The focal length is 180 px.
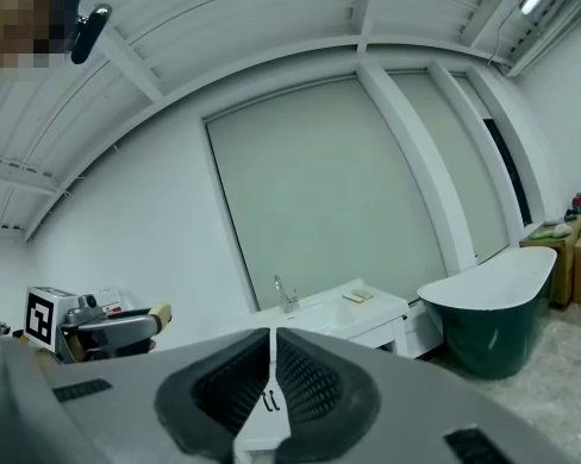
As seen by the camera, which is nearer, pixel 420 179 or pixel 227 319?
pixel 227 319

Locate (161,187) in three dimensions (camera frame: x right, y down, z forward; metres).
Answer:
(-0.997, -0.352, 1.173)

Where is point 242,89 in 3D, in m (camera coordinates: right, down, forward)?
(-0.382, -1.192, 1.234)

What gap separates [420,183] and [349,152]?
62.7 cm

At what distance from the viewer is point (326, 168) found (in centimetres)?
130.9

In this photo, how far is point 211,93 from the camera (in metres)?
1.23

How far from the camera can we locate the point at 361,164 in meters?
1.31

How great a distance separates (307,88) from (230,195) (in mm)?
1213

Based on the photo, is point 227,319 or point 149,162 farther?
point 149,162

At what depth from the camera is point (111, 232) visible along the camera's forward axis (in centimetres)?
116.6

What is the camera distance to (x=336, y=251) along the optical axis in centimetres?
124.9

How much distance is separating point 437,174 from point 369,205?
0.59 meters

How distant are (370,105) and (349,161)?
0.66m

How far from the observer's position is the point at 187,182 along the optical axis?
116.5 cm

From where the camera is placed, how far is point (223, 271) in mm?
1100

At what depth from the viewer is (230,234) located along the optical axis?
47.48 inches

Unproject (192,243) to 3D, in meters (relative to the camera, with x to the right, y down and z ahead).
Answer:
(-0.672, 0.078, 1.124)

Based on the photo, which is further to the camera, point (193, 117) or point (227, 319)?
point (193, 117)

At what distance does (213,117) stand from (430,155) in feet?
5.97

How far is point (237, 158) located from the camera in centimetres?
133.0

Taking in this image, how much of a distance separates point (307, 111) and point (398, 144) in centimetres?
81.4
